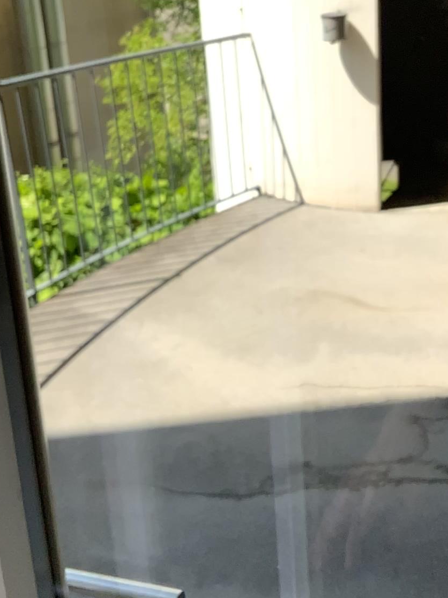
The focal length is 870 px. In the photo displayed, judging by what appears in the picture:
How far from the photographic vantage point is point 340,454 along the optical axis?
2055 mm

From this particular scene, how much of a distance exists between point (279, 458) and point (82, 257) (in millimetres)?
599

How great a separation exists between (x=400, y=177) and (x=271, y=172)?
1.21 meters

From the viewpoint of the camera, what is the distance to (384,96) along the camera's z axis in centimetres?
222

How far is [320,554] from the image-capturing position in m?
2.19

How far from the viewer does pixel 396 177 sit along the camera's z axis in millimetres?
2249

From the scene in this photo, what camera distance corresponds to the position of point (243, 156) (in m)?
1.08

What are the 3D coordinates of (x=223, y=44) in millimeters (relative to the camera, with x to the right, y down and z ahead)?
(-1, -302, 1007)

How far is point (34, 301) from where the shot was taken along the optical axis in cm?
149

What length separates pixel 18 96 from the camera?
1395 millimetres

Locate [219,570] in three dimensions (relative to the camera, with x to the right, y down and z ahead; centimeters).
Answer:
(-1, 66, 219)

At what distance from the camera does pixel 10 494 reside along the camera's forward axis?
0.65m

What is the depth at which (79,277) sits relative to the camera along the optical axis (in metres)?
1.49

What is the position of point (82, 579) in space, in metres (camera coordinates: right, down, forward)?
(-0.24, 0.48, 1.57)
